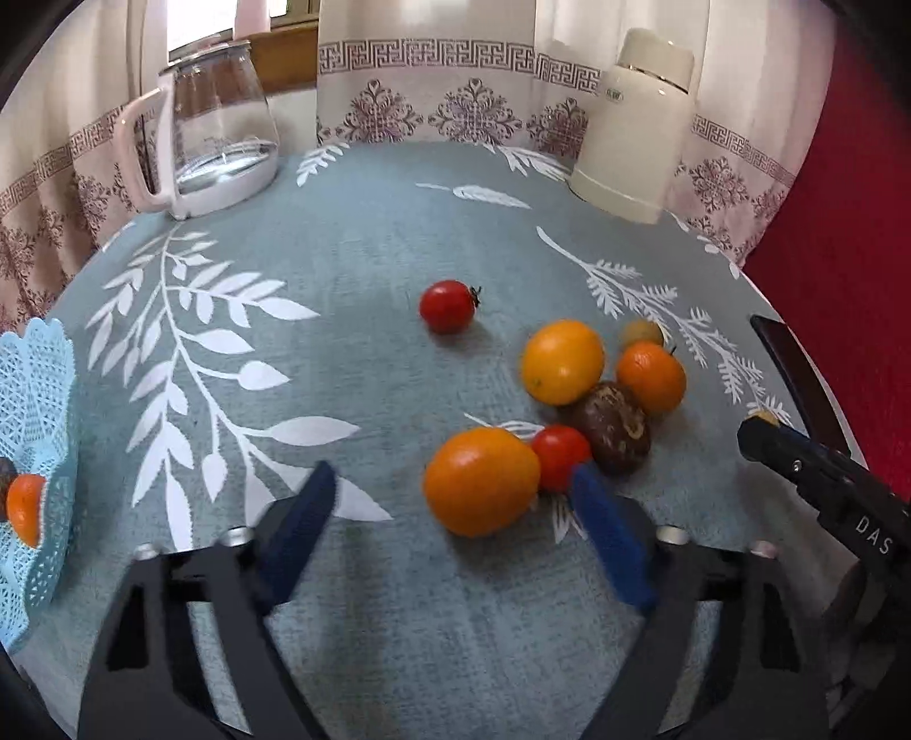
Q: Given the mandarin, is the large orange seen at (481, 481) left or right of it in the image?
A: left
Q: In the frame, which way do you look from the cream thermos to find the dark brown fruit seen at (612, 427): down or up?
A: down
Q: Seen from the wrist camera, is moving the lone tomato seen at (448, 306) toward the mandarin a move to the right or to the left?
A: right
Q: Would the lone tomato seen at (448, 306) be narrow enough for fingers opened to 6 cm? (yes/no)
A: yes
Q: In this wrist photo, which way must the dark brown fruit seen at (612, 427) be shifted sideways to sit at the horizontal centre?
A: left
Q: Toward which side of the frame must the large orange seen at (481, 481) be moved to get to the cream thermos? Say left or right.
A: right
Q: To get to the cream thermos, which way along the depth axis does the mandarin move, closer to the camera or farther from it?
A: farther
